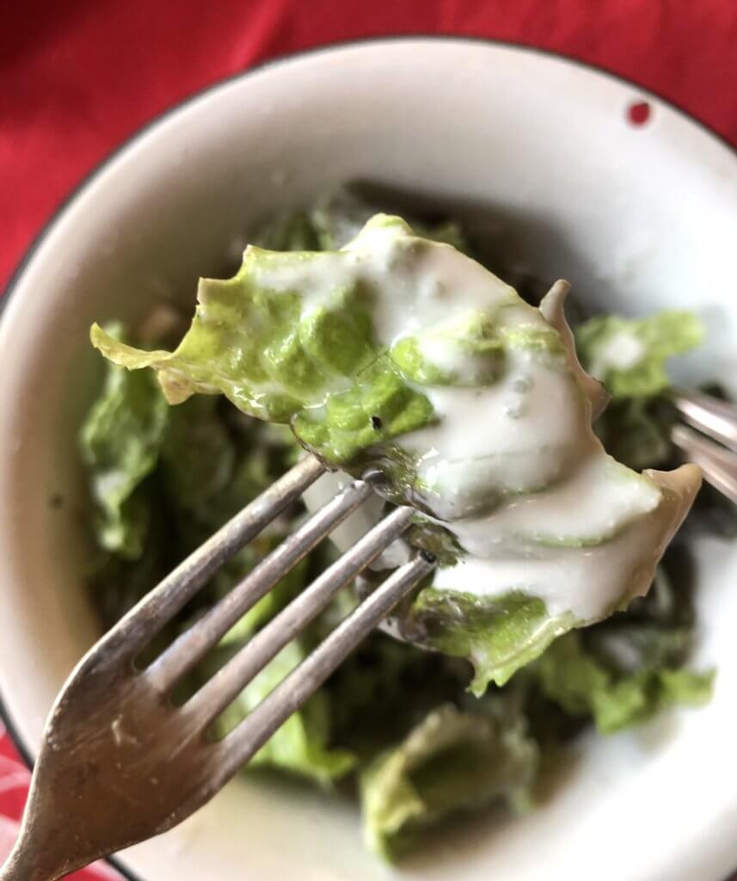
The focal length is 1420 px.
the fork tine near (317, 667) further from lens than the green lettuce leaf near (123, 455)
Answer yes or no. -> no
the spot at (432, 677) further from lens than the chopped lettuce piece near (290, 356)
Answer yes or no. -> yes
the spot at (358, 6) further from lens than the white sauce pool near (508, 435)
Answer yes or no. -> yes
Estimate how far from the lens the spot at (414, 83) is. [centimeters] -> 26.7 cm
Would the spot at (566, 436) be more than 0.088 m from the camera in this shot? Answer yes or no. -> yes
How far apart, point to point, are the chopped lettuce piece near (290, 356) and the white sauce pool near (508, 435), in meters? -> 0.035 m
